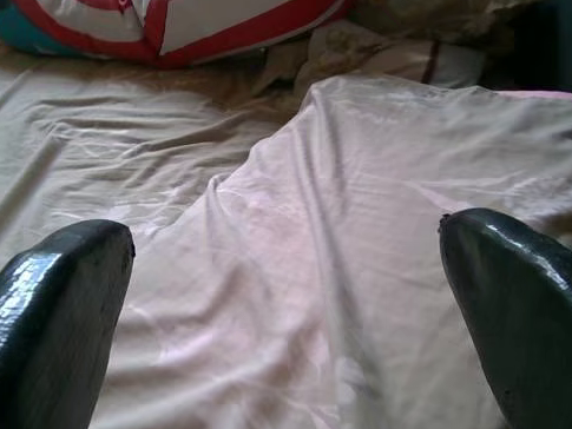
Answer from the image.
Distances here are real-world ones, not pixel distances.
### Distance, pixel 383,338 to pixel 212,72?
Around 28.7 in.

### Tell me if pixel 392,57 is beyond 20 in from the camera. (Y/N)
Y.

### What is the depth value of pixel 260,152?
Around 21.6 in.

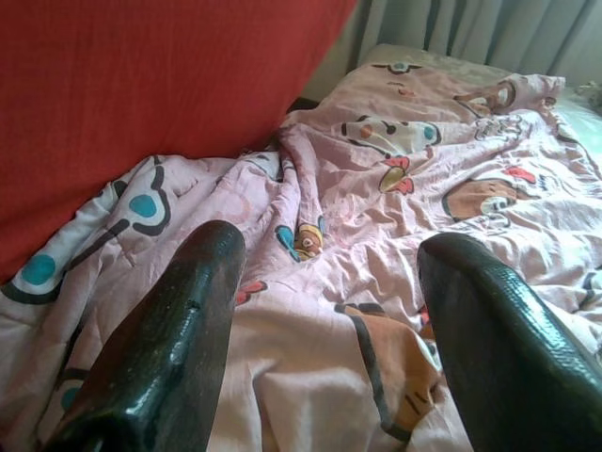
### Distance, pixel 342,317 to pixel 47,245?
Around 10.7 in.

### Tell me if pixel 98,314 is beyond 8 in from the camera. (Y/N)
Y.

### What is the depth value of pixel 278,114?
Around 28.3 in.

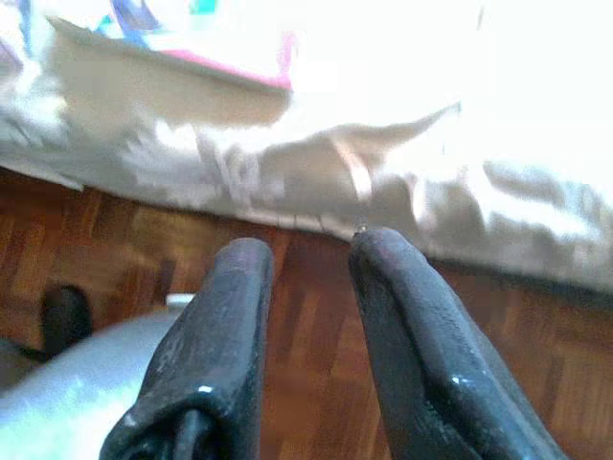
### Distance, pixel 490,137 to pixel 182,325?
Around 11.9 in.

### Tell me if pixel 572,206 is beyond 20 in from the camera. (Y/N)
N.

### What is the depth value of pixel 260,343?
Around 2.5 in.

